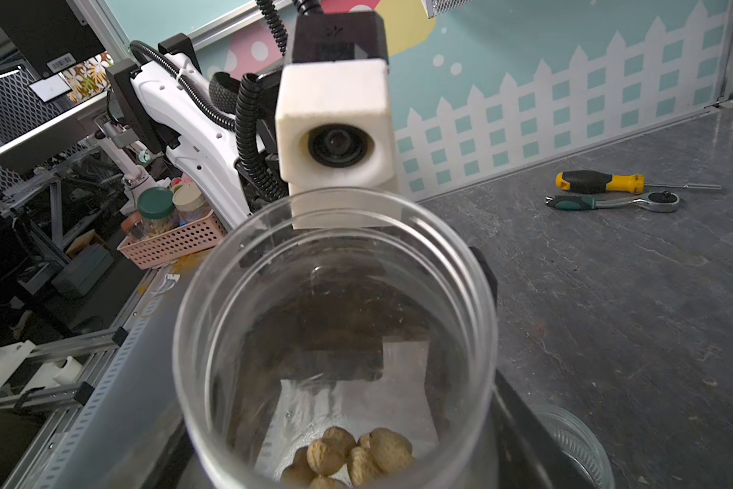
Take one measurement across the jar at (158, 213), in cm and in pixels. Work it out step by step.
True size ~ 10.6 cm
Edges: (151, 187), (163, 232)
Size in pixels = sqrt((163 - 151)**2 + (232 - 187)**2) = 47 px
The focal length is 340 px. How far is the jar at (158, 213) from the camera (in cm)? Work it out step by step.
Distance = focal length * true size / size in pixels = 340 * 10.6 / 47 = 76.7 cm
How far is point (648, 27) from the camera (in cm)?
58.3
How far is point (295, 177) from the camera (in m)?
0.105
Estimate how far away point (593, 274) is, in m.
0.438
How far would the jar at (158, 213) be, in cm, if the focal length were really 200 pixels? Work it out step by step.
Distance = focal length * true size / size in pixels = 200 * 10.6 / 47 = 45.1 cm
